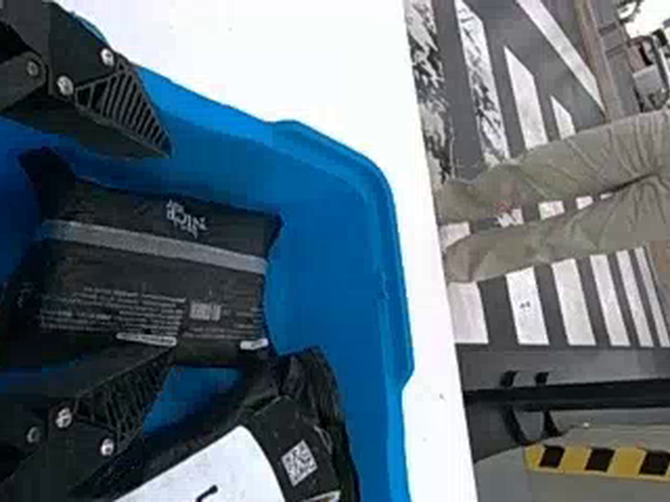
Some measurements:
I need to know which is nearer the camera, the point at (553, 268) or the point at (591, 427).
The point at (591, 427).
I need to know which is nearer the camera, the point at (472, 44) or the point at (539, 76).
The point at (472, 44).
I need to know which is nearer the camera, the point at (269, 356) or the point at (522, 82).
The point at (269, 356).
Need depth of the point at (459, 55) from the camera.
About 9.2 ft.
